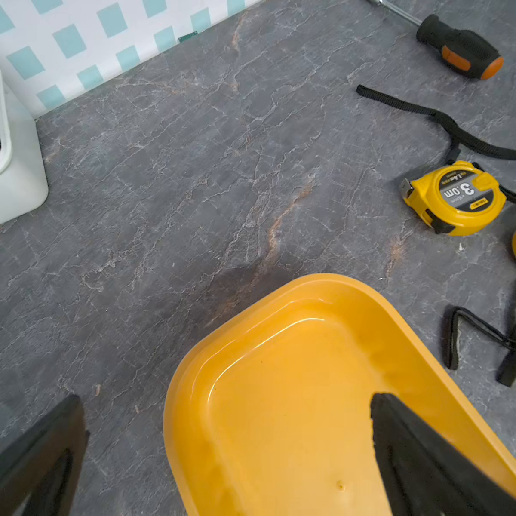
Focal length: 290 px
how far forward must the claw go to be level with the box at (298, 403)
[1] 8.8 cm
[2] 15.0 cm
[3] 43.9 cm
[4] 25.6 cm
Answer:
1
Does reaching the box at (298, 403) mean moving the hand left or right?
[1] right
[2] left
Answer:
1
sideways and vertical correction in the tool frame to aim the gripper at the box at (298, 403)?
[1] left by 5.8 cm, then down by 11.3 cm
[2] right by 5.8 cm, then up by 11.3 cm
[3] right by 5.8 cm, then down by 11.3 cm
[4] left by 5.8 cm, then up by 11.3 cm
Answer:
3
